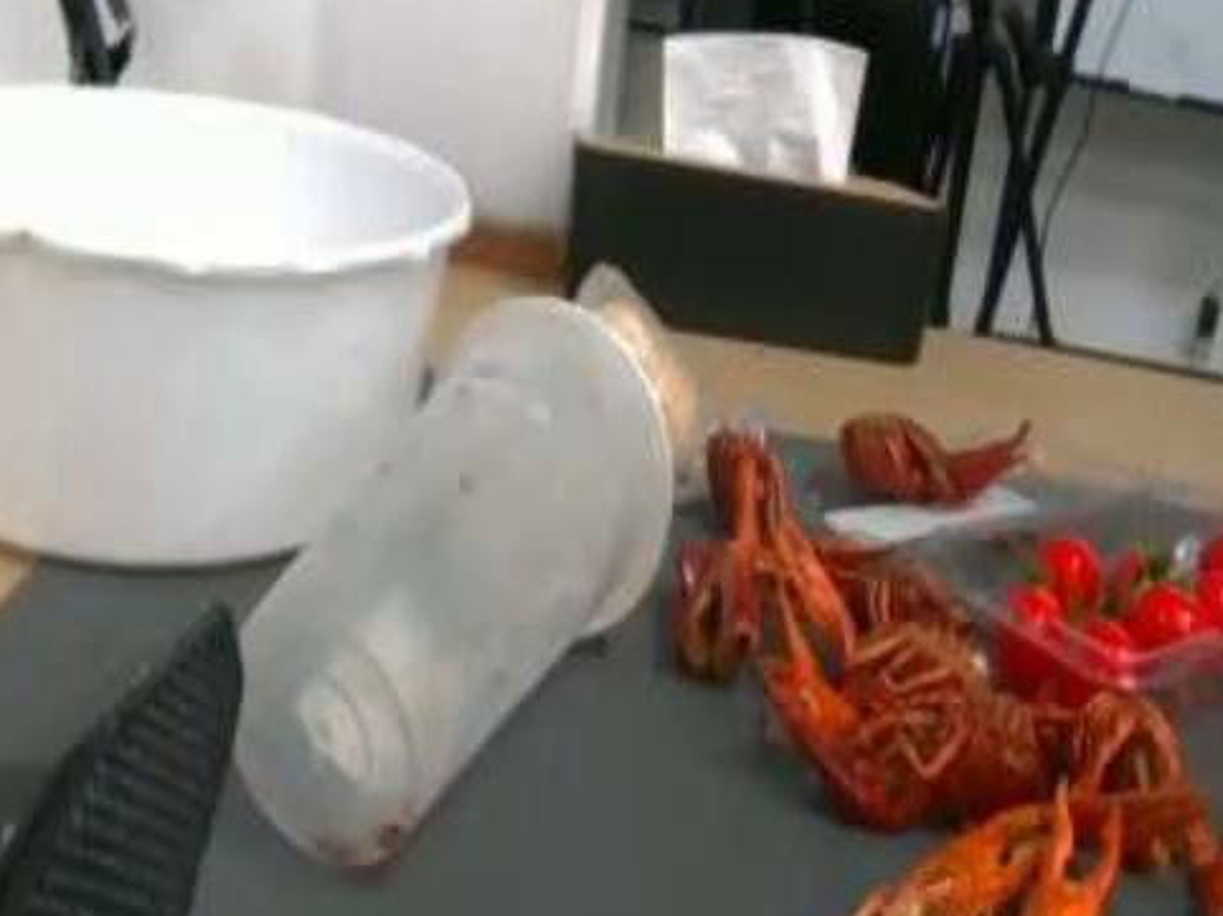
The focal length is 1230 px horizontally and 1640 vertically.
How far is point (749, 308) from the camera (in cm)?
76.2
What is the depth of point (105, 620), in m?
0.40
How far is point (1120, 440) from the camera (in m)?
0.75
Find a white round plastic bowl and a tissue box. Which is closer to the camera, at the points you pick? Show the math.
White round plastic bowl: pixel (156, 305), depth: about 37.8 cm
Tissue box: pixel (739, 255), depth: about 75.1 cm
Compare the depths: 37.8 < 75.1
Answer: white round plastic bowl
